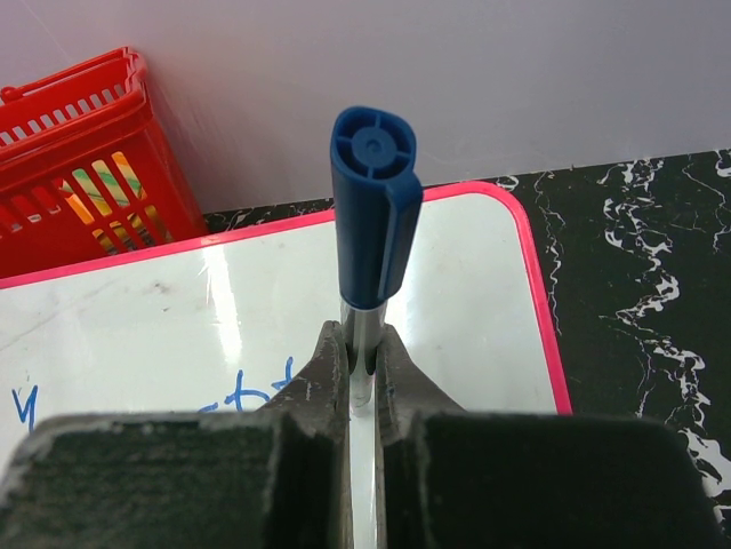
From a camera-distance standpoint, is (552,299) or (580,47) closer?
(552,299)

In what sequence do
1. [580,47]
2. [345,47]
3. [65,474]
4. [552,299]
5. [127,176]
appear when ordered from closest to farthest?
[65,474]
[127,176]
[552,299]
[580,47]
[345,47]

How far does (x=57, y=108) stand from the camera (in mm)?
541

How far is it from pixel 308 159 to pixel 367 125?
556mm

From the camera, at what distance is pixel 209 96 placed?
1.847ft

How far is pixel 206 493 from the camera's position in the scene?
0.102ft

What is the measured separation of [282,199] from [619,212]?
432 mm

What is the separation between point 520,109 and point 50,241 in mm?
472

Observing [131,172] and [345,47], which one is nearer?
[131,172]

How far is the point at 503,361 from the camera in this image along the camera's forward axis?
0.192m

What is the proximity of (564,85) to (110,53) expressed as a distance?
528 millimetres

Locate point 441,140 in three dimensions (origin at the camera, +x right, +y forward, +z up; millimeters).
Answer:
(86, 537, 167)

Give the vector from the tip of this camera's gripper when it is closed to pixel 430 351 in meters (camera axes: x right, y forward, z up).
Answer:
(0.028, 0.050, -0.013)

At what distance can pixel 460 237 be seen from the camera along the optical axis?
0.207 metres

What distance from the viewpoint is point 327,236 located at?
0.218 metres

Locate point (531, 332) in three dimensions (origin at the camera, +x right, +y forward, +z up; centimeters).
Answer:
(6.9, 19.2, -2.3)

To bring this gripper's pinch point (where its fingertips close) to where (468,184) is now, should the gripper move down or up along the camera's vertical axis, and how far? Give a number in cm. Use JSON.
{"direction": "up", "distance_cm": 6.5}

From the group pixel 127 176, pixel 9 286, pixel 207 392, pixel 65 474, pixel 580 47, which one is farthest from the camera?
pixel 580 47

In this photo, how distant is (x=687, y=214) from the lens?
0.424 metres

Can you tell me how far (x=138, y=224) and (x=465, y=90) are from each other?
361 mm

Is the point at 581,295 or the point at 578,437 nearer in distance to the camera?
the point at 578,437

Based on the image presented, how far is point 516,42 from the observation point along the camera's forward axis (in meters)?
0.447

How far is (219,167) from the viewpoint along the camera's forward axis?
63.5 centimetres

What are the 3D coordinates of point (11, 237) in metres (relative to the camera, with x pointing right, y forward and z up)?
(-0.276, 0.340, 0.032)

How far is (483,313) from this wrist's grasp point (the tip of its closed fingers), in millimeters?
71

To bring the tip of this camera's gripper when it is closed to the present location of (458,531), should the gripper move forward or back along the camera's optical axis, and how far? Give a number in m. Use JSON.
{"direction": "back", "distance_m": 0.116}

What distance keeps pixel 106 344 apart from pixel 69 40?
20.29 inches
